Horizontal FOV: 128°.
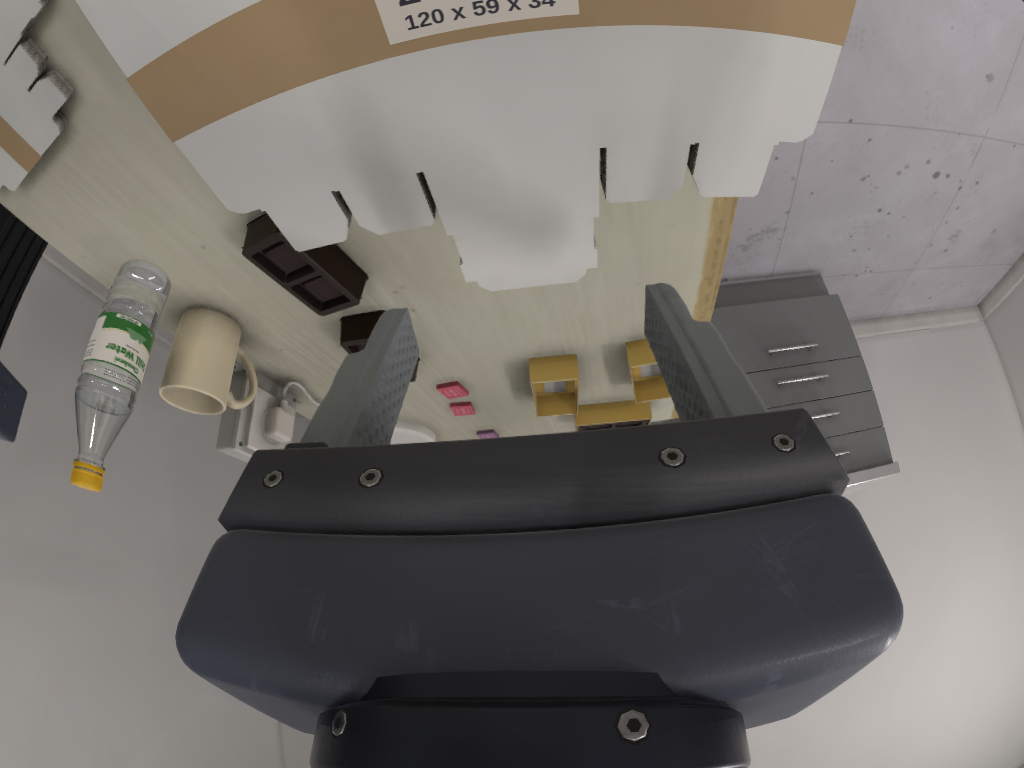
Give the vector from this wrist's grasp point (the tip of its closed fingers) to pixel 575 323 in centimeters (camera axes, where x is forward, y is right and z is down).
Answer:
(32.7, 6.3, -4.2)

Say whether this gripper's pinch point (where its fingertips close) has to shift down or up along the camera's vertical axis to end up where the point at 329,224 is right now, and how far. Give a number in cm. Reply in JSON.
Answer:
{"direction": "up", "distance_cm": 3.7}

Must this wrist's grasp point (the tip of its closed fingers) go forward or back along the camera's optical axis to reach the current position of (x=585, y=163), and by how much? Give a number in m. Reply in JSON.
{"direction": "back", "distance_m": 0.024}

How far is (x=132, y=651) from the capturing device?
1133 mm

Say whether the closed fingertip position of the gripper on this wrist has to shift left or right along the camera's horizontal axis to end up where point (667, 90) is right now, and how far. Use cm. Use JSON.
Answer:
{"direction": "right", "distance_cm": 4.0}

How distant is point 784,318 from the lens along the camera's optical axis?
145.1 centimetres

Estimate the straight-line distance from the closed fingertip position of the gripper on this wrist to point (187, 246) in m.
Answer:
0.354

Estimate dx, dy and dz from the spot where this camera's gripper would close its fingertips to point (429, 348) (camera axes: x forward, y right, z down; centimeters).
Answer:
(36.4, -10.2, -1.8)

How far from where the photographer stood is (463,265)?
0.608 ft

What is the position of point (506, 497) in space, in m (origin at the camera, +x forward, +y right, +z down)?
(0.068, -0.001, 0.017)

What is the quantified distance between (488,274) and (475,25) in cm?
10.9

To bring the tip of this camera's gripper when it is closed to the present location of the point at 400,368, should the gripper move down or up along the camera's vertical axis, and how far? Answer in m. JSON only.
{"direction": "down", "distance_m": 0.018}

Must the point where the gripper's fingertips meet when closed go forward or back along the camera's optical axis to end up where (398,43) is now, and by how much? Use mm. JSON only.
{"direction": "back", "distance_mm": 67}

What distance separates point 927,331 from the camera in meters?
1.755

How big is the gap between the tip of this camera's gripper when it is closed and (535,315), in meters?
0.314

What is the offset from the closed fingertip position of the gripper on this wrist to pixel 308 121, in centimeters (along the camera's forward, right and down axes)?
(-4.8, -6.8, -5.7)

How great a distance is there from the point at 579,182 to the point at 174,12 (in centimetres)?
14.0

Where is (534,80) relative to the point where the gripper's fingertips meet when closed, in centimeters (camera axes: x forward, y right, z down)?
(-5.3, 0.1, -6.2)

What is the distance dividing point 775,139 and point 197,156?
0.196 metres

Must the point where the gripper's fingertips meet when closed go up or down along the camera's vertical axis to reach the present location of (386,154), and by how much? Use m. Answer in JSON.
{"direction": "up", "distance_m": 0.050}
